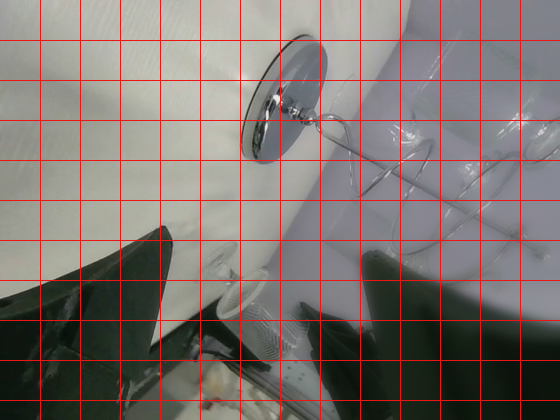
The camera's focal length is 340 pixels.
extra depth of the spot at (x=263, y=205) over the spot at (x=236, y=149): 22.6 centimetres
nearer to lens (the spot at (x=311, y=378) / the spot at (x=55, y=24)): the spot at (x=55, y=24)
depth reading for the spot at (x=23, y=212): 16.9 centimetres
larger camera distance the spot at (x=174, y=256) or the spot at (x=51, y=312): the spot at (x=174, y=256)
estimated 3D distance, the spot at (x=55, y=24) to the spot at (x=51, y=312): 12.3 centimetres
